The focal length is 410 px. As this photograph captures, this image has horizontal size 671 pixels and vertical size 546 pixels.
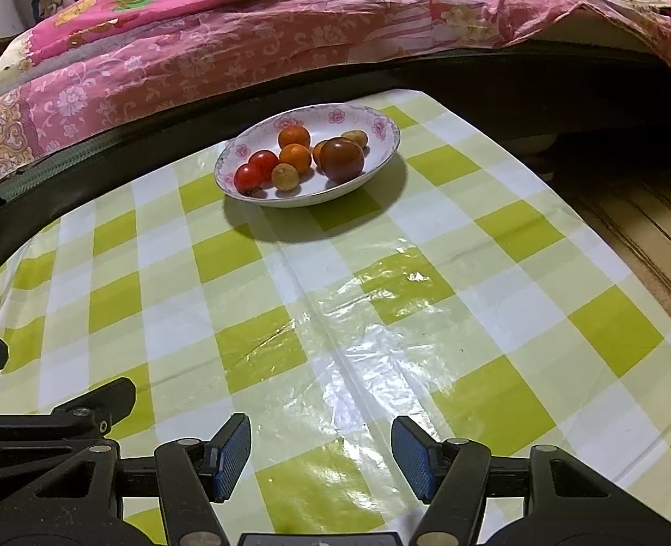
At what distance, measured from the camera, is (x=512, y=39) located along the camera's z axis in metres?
0.477

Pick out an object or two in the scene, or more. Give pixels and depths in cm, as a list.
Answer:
- green-checked table [319, 296]: 28.9 cm
- white floral bowl [387, 126]: 38.5 cm
- pink floral quilt [264, 33]: 42.2 cm

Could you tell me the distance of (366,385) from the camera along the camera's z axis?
0.234m

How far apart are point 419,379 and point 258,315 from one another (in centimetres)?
12.4

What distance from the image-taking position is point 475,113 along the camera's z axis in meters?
0.558

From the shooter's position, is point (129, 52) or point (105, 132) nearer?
point (129, 52)

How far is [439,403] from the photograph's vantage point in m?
0.218

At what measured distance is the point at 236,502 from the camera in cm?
19.2

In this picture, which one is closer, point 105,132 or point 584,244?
point 584,244

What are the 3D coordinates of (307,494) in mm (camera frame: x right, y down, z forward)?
(-15, 117, 191)

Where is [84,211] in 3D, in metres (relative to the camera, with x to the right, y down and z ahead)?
(-0.313, -0.087, 0.436)

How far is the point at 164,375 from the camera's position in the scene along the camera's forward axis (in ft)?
0.855

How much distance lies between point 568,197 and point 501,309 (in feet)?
2.221

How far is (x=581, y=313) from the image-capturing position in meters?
0.238

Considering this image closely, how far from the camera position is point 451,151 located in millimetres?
390

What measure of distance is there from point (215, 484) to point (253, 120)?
46.5cm

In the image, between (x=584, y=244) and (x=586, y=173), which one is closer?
(x=584, y=244)

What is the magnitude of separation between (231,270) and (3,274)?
1.217 feet
